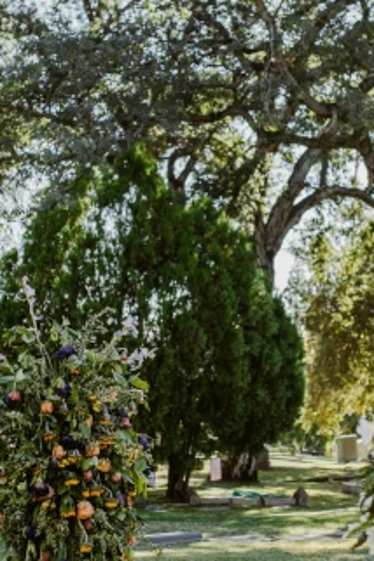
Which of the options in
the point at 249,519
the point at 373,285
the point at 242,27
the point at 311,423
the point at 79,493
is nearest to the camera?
the point at 79,493

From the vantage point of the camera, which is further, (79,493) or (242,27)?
(242,27)

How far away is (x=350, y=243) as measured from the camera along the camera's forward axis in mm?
28883

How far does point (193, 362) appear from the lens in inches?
791

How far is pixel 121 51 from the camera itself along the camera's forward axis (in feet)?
67.5

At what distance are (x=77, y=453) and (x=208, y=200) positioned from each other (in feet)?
52.2

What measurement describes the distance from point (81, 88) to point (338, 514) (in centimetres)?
828

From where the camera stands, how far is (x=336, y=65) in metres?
20.4

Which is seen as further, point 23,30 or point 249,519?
point 23,30

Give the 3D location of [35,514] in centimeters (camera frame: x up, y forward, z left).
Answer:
(-116, 607, 75)

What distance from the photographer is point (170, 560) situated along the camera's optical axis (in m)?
13.6

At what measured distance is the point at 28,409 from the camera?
242 inches

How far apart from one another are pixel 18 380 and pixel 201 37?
55.6 ft

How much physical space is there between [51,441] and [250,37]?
56.3ft

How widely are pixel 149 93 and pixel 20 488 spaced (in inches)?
611

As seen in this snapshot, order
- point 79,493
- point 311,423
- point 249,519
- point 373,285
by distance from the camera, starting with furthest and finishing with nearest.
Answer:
point 311,423 > point 373,285 > point 249,519 > point 79,493

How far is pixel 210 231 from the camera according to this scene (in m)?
21.1

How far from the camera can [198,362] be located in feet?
66.1

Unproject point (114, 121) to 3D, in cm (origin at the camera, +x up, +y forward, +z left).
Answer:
(267, 2076, 122)

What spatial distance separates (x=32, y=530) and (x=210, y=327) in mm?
14464

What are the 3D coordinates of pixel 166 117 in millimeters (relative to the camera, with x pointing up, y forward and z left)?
(2722, 20682, 334)

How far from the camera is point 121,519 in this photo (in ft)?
20.7

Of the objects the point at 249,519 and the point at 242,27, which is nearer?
the point at 249,519
